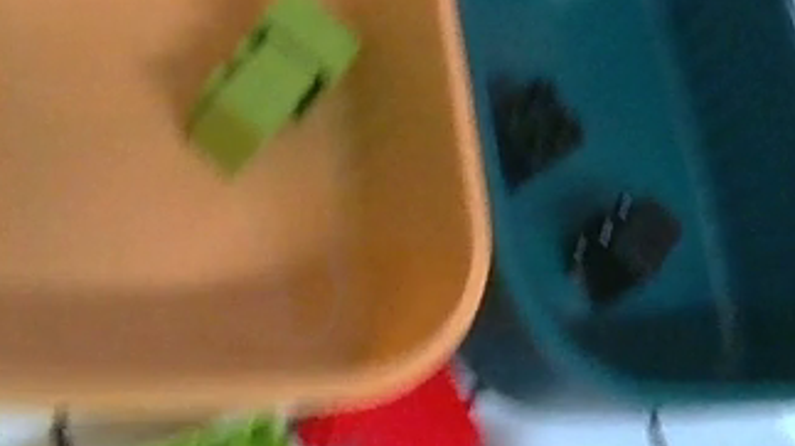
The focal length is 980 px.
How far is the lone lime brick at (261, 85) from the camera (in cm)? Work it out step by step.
Real size ≈ 6.1 cm
Edge pixels: (200, 147), (332, 15)
Size in pixels = √((332 − 200)² + (147 − 15)²) = 187 px
Distance = focal length × real size ÷ size in pixels = 980 × 6.1 ÷ 187 = 32.0 cm
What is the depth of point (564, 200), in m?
0.378
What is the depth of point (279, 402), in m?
0.223
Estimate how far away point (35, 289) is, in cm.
26.7
